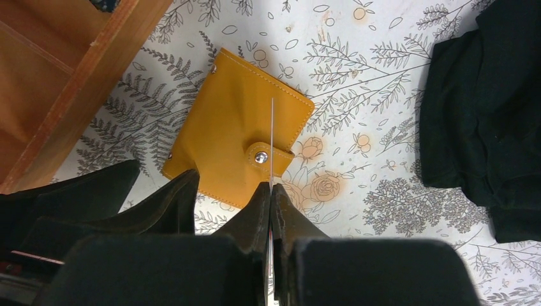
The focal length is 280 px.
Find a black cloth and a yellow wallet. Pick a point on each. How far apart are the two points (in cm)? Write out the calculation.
Black cloth: at (480, 120), depth ≈ 21.3 cm
Yellow wallet: at (220, 146), depth ≈ 20.5 cm
Difference in the image plane ≈ 20.2 cm
Depth difference = 21.3 - 20.5 = 0.8 cm
Distance = sqrt(difference in the image plane^2 + depth difference^2) = sqrt(20.2^2 + 0.8^2) = 20.2 cm
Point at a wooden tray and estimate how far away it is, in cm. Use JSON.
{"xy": [70, 44], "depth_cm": 17.7}
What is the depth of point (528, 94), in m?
0.206
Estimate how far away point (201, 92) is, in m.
0.195
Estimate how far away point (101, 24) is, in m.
0.181
